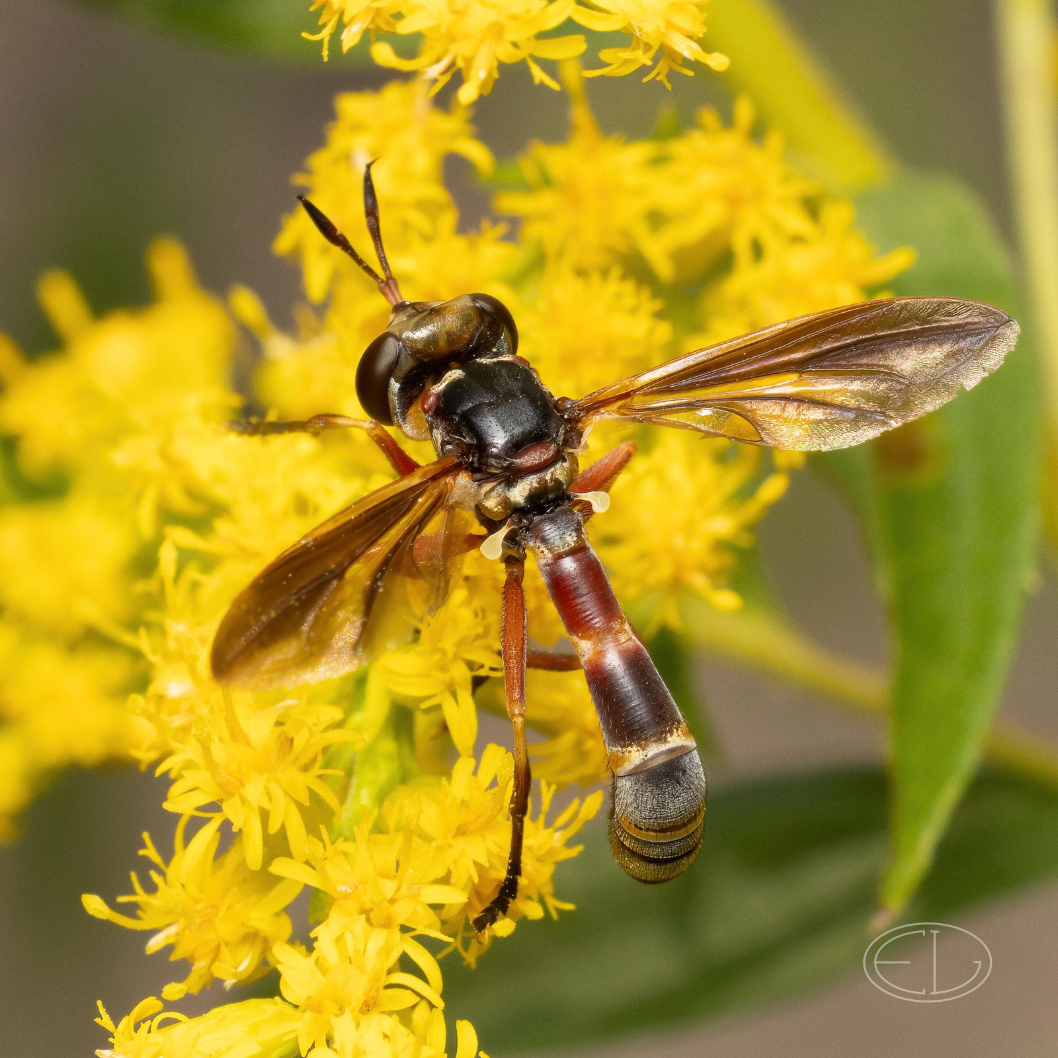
The fly at (560, 497) has a width of 1.6 cm.
In this image, the depth of the green leaf at (947, 528) is roughly 4.3 cm.
The estimated depth of the fly at (560, 497) from the camera is 4.0 cm.
